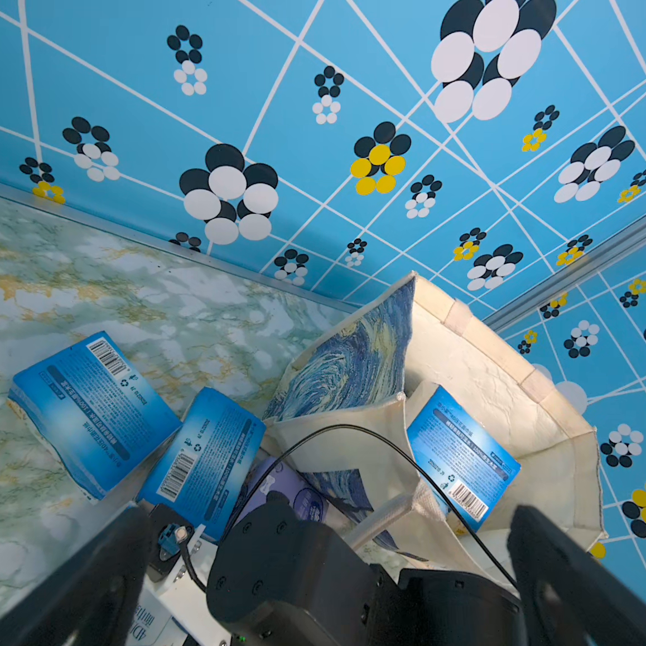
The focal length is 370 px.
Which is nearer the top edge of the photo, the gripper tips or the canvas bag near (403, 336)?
The canvas bag near (403, 336).

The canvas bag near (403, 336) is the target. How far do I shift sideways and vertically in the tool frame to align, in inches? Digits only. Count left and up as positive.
[-3.2, -3.8]

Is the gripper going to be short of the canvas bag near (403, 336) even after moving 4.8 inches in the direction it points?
Yes.

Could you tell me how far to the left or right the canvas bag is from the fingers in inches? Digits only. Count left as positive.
-3.2

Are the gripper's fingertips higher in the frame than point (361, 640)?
Yes.

